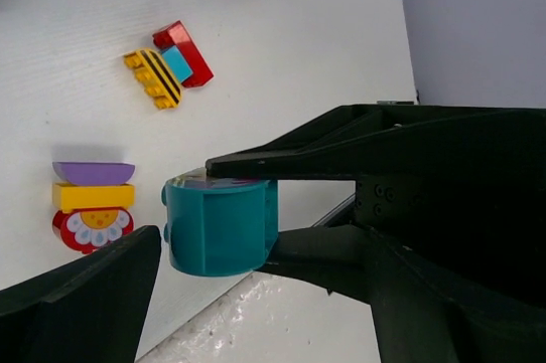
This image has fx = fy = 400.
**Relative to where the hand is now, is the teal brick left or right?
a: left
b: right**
a

